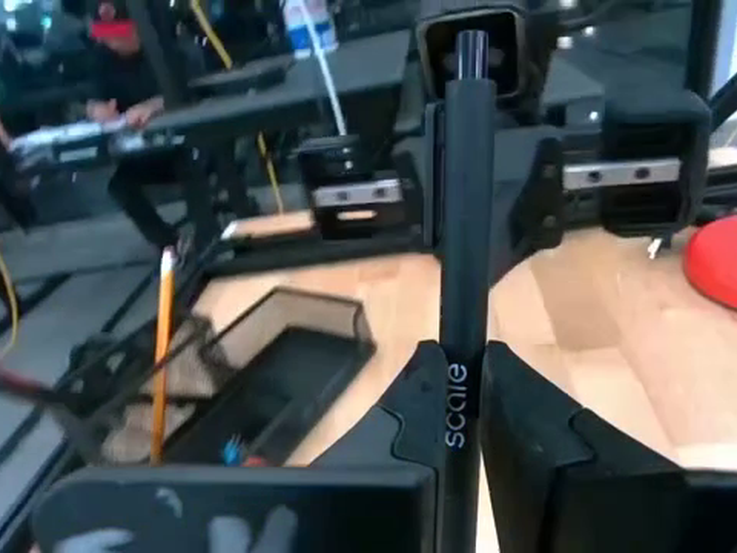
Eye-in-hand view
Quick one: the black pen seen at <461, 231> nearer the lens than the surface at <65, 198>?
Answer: yes
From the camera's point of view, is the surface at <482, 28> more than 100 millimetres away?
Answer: yes
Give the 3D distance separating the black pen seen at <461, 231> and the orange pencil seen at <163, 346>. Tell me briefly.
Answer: My estimate is 306 millimetres.
